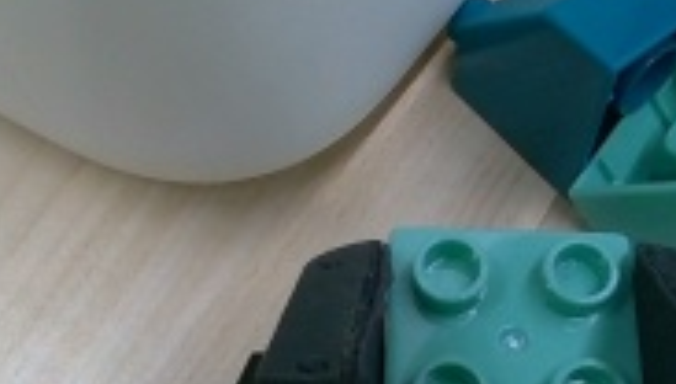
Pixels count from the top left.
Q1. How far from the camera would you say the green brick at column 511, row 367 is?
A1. 0.083 meters

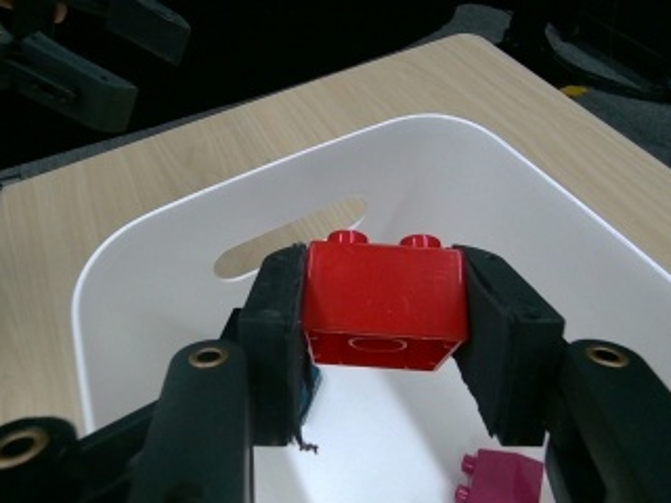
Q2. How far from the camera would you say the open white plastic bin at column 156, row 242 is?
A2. 0.184 meters

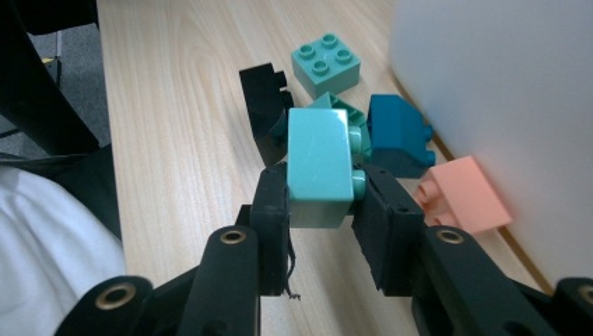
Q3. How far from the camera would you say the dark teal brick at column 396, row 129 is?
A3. 0.143 meters

